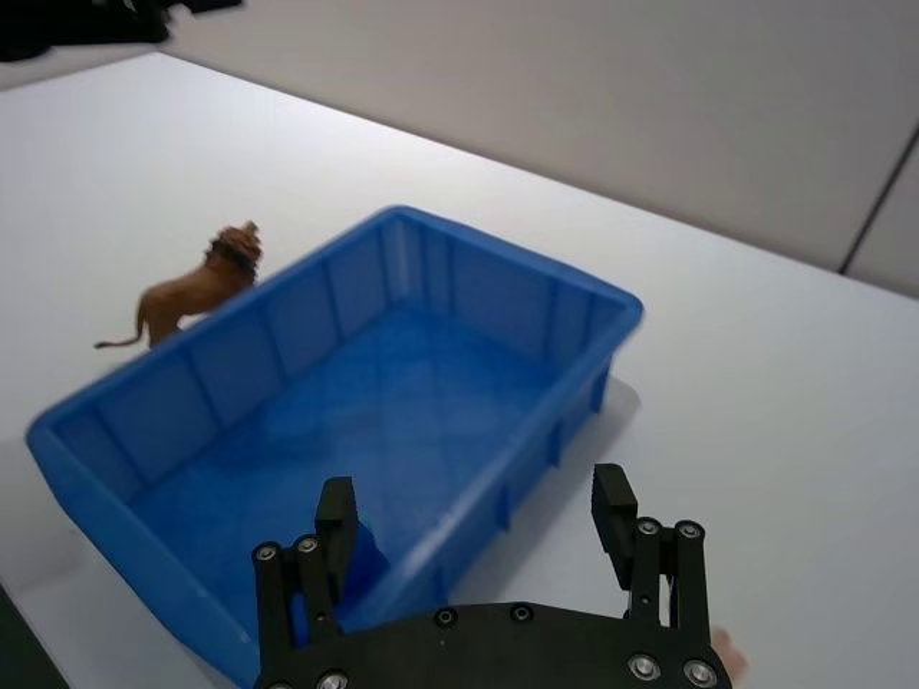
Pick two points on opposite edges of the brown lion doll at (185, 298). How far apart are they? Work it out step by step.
Real size ≈ 10.7 cm
Edges: (127, 345), (259, 240)
Apparent size = √((259 − 127)² + (345 − 240)²) = 169 px
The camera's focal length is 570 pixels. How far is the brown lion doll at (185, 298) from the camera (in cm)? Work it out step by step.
Distance from the camera = focal length × real size ÷ apparent size = 570 × 10.7 ÷ 169 = 36.1 cm
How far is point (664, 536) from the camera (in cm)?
14.8
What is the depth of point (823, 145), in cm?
40.1
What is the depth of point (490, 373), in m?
0.35
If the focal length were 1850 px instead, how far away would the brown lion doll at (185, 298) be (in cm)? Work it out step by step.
Distance from the camera = focal length × real size ÷ apparent size = 1850 × 10.7 ÷ 169 = 117.1 cm
